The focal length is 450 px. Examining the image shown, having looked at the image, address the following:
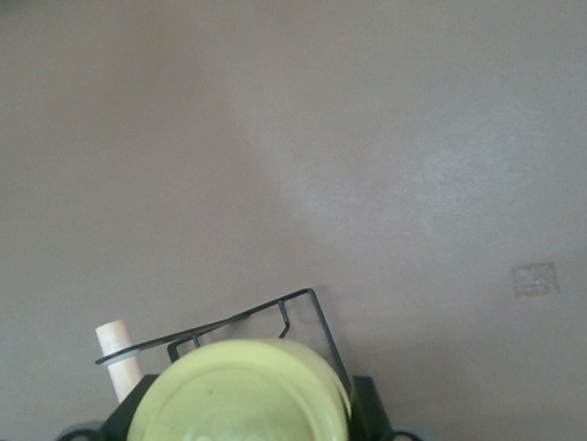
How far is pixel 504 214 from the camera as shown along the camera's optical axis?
0.330 m

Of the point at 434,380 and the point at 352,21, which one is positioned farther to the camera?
the point at 352,21

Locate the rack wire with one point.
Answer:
(310, 292)

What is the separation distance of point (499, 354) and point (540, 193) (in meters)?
0.122

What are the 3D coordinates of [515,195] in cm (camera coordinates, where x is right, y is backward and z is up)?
(16.4, -33.0, 1.8)

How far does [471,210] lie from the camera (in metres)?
0.336

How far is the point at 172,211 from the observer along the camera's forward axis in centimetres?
39.0

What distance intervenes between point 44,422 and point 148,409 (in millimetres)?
358

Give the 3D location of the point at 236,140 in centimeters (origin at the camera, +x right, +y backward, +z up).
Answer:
(-4.9, -38.4, 6.8)

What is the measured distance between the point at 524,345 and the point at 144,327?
0.305 meters

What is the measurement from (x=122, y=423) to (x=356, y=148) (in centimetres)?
28.3

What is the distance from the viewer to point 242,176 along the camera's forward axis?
37.9cm

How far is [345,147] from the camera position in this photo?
0.362m

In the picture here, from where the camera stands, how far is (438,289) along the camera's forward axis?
0.335 meters

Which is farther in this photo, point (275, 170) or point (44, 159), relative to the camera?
point (44, 159)

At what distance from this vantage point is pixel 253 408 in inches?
4.66

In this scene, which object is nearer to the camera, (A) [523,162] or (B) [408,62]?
(A) [523,162]

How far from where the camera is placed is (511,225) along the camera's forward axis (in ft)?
1.076
